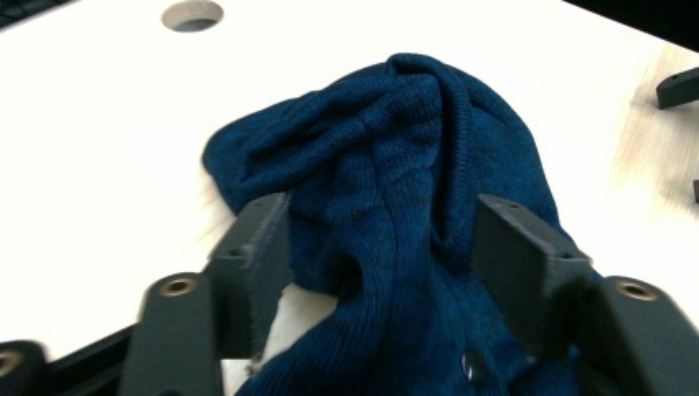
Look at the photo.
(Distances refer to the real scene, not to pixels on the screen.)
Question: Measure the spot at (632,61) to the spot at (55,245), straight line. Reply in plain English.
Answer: Best guess: 42.8 centimetres.

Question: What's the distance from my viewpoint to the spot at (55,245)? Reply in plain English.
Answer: The spot at (55,245) sits about 18.2 centimetres away.

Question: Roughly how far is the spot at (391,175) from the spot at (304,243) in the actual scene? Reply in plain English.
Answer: The distance is about 5.5 centimetres.

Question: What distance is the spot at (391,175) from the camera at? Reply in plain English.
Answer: 15.2 centimetres from the camera.

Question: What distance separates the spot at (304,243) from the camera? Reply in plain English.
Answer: The depth is 17.4 centimetres.

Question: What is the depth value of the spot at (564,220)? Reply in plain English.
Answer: It's about 21.0 centimetres away.

